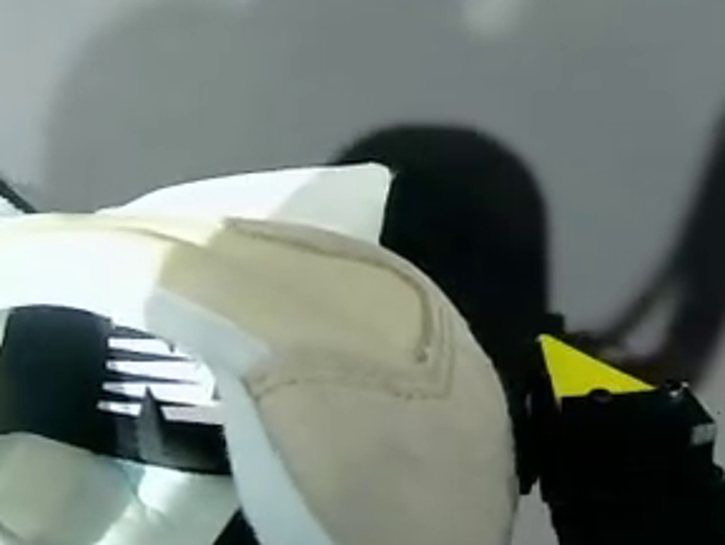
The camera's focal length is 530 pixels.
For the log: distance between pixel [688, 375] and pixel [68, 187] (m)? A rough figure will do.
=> 0.21 m.
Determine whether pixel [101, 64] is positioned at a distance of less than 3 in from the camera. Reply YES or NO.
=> NO.
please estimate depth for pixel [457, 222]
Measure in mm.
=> 150 mm.
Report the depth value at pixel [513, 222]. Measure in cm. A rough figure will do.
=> 15 cm.
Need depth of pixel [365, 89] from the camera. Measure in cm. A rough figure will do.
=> 15 cm.
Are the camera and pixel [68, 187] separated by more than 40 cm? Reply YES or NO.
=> NO.
